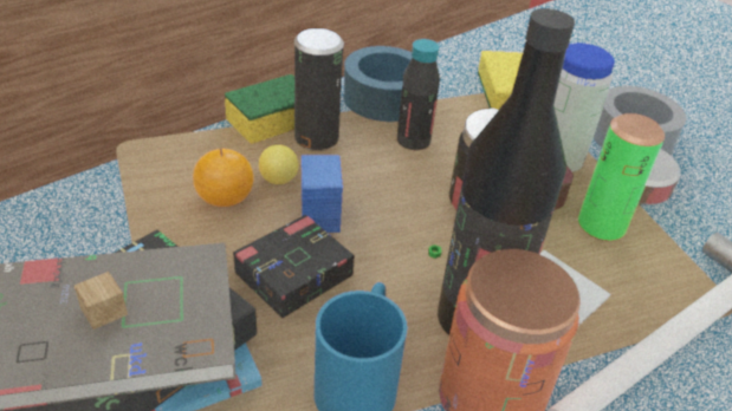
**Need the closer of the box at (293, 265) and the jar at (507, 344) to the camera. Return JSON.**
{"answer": "jar"}

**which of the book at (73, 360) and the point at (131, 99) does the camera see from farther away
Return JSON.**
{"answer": "point at (131, 99)"}

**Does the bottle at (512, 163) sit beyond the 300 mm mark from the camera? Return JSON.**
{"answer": true}

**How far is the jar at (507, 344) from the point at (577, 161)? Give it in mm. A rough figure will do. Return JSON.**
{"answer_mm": 401}

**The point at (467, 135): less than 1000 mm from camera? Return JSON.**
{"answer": true}

